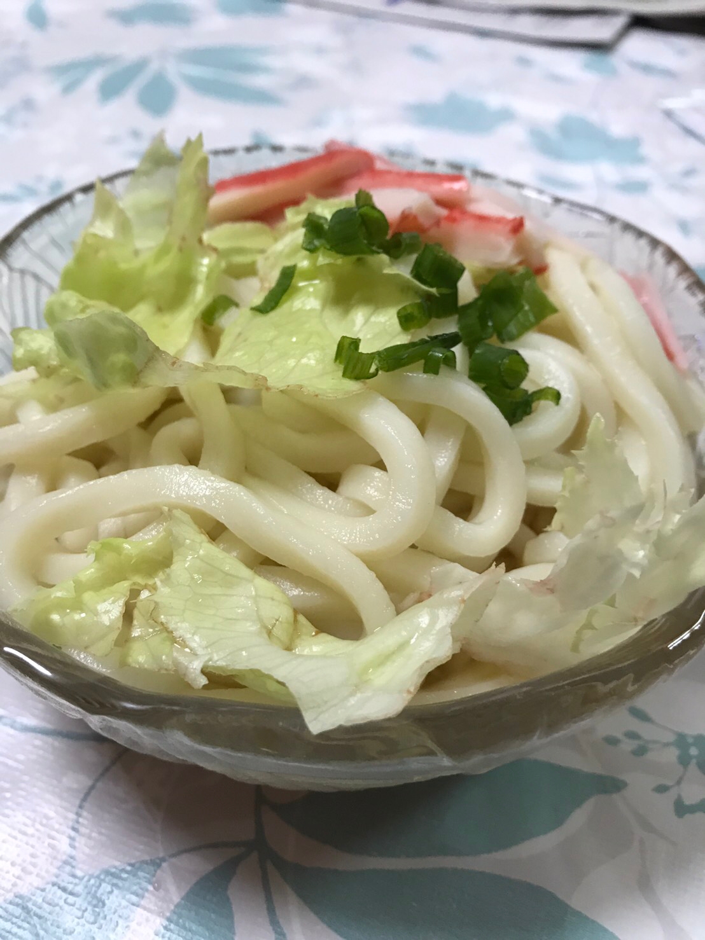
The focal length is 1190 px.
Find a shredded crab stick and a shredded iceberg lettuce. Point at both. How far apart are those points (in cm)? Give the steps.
Shredded crab stick: pixel (284, 184), depth ~ 30.3 cm
Shredded iceberg lettuce: pixel (246, 627), depth ~ 21.3 cm
Gap across the image ~ 10.1 cm
Depth gap = 30.3 - 21.3 = 9.0 cm
Straight-line distance = sqrt(gap across the image**2 + depth gap**2) = sqrt(10.1**2 + 9.0**2) = 13.5 cm
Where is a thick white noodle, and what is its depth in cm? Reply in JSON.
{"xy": [621, 373], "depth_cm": 27.0}
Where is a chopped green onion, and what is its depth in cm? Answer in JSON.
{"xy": [413, 351], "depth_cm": 24.3}
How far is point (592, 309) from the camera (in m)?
0.278
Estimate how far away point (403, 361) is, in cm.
24.3
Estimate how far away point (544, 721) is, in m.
0.212
